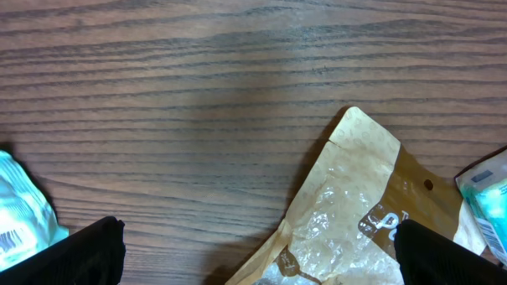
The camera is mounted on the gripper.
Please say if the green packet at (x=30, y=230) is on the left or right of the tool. Confirmed: left.
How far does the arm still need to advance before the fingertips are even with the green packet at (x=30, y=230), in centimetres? Estimated 6.2 centimetres.
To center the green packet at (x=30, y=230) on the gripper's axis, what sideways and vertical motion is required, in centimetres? To line the gripper up with the green packet at (x=30, y=230) in its own frame, it should move 15.5 centimetres to the left and 6.0 centimetres down.
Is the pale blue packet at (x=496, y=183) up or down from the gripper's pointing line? In the gripper frame, pointing straight at the pale blue packet at (x=496, y=183) requires the gripper to move down.
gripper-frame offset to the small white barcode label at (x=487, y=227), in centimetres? In the end effector's own frame, reaching the small white barcode label at (x=487, y=227) takes a move of 14.7 centimetres to the right, 6.1 centimetres down and 6.6 centimetres forward.
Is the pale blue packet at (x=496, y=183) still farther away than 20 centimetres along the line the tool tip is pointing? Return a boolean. False
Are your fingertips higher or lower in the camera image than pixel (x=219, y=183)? In the camera image, the fingertips appear lower than pixel (x=219, y=183).
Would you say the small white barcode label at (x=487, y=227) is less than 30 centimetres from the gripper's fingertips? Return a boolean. True
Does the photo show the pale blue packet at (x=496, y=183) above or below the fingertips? The pale blue packet at (x=496, y=183) appears above the fingertips in the photo.
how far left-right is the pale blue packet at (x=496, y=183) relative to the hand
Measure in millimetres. For the pale blue packet at (x=496, y=183): 141 millimetres to the right.
